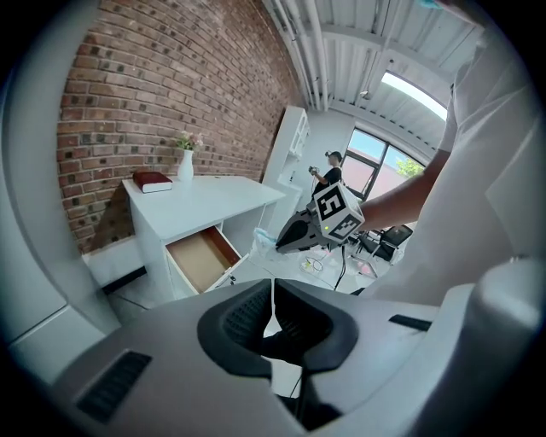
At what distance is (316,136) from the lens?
3.093 m

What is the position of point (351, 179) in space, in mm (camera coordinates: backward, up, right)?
(-3436, 1093, 2277)

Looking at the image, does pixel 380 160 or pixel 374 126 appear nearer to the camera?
pixel 374 126

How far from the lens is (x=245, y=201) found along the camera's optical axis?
878 mm

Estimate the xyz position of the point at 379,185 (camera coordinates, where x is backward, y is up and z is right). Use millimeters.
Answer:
(-3150, 906, 3064)

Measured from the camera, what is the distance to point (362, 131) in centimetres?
288.3

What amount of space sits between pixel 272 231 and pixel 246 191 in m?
1.486

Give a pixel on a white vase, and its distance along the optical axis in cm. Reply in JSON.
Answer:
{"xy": [185, 163], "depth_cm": 73.6}

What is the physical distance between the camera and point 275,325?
915 mm

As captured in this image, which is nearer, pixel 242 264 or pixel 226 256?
pixel 226 256

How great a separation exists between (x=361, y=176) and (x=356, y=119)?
5.265ft

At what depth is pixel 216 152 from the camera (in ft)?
3.797

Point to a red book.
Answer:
[153, 180]

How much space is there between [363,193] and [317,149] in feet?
6.161

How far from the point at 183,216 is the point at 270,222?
1234mm

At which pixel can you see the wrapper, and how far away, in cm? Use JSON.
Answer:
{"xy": [263, 238], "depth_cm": 32.8}

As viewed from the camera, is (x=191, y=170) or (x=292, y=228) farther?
(x=191, y=170)

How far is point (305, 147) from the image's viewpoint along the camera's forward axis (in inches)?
127.78

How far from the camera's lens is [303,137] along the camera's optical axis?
7.998ft

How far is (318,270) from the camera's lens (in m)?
1.805

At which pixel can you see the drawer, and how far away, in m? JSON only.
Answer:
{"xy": [200, 256], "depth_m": 0.622}
